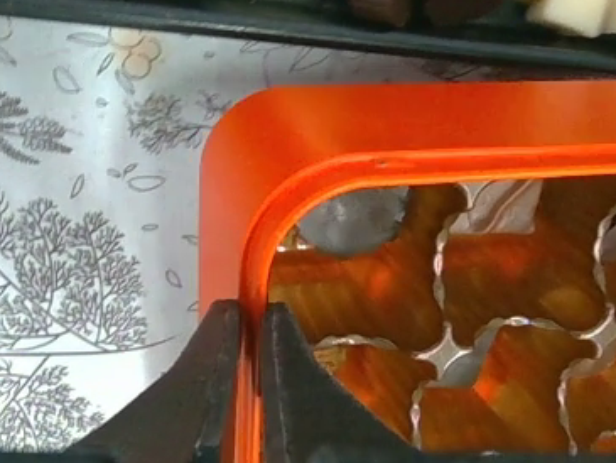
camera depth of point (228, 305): 13.5 centimeters
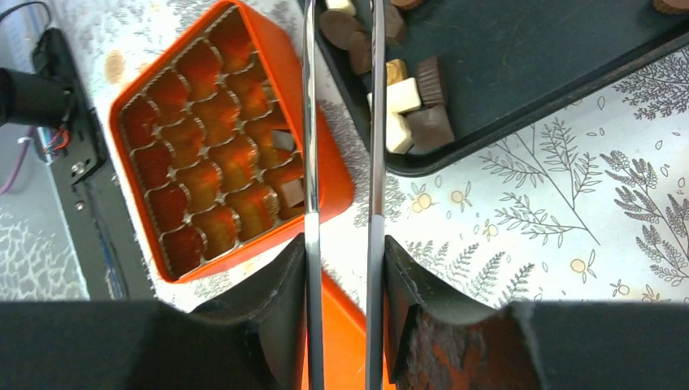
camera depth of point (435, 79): 23.6 centimeters
